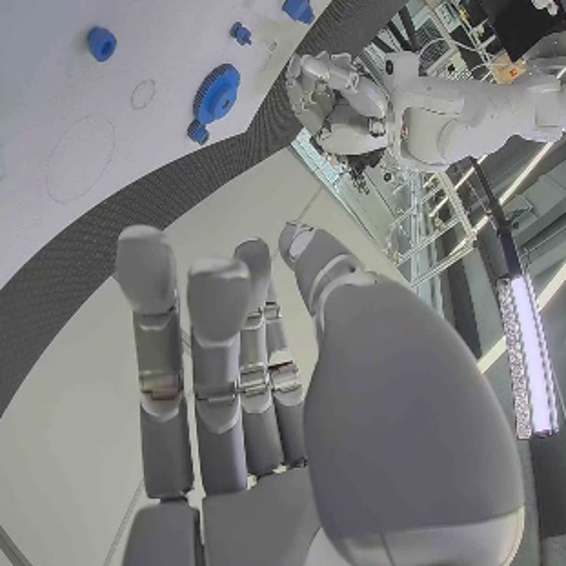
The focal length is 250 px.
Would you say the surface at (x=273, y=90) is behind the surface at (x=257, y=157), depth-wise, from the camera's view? No
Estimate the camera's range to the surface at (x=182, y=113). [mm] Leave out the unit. 238
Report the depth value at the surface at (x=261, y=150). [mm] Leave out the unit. 593
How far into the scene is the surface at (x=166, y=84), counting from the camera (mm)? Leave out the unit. 184
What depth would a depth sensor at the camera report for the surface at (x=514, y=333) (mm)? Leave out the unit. 430
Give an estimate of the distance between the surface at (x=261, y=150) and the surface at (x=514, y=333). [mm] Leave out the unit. 751
